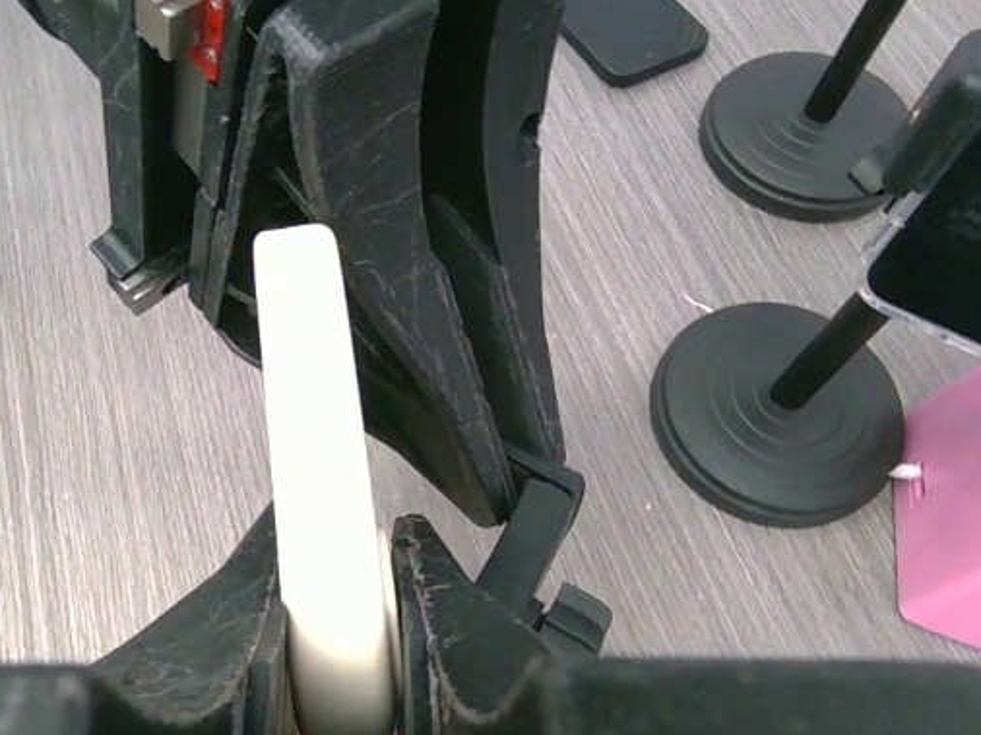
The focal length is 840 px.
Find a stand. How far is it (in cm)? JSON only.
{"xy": [784, 144], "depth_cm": 44.4}
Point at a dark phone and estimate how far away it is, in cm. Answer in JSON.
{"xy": [634, 33], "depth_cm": 49.6}
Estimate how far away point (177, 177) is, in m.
0.154
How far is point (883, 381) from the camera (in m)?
0.386
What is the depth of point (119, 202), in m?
0.162
